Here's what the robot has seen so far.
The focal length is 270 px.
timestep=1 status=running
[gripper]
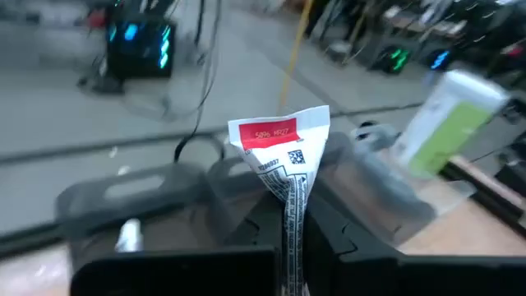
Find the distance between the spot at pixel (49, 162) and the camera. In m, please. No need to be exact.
1.4 metres.

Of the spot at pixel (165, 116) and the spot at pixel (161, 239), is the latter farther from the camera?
No.

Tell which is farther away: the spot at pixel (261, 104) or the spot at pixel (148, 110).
The spot at pixel (261, 104).

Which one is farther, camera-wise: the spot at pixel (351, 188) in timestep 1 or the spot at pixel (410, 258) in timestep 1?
The spot at pixel (351, 188) in timestep 1.

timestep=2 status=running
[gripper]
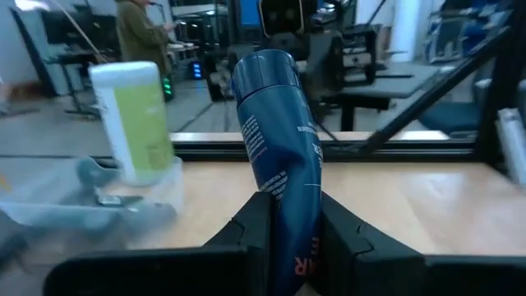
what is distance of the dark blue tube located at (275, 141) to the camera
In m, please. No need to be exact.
0.1 metres.

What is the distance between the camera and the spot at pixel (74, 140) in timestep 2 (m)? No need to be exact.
3.4 metres.

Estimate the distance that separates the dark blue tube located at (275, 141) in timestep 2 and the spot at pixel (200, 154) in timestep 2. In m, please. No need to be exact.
0.5 metres.

